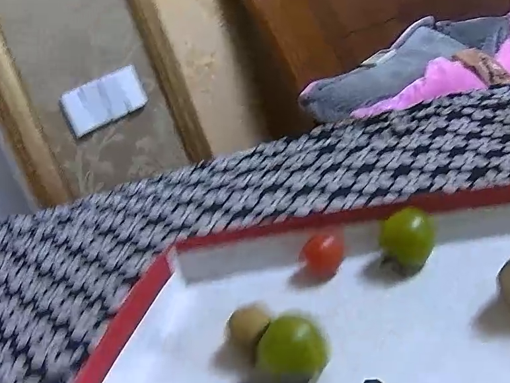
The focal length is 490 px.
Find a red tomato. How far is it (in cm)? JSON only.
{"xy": [325, 251], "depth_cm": 30.4}
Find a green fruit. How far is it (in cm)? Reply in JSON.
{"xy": [292, 346], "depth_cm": 23.1}
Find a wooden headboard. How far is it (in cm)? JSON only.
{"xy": [325, 3], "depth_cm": 119.8}
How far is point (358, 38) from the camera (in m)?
1.27
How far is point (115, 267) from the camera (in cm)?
44.8
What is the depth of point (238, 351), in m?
0.28
